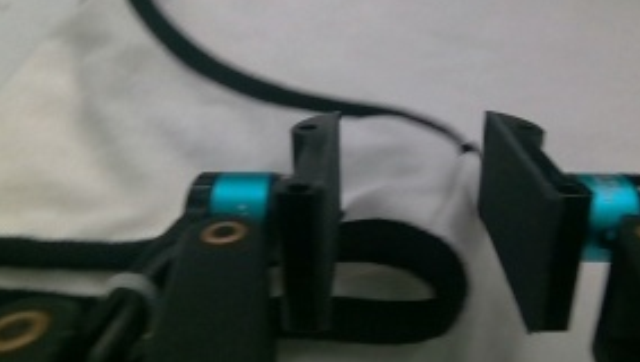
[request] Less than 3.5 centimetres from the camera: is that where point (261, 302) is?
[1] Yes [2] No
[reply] [2] No
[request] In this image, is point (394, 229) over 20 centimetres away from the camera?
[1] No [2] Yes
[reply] [1] No
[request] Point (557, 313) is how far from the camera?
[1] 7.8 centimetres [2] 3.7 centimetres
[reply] [1] 7.8 centimetres
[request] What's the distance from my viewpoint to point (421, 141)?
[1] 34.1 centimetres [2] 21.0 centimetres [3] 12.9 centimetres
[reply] [3] 12.9 centimetres
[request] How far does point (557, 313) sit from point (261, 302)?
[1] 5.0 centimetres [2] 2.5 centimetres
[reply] [1] 5.0 centimetres
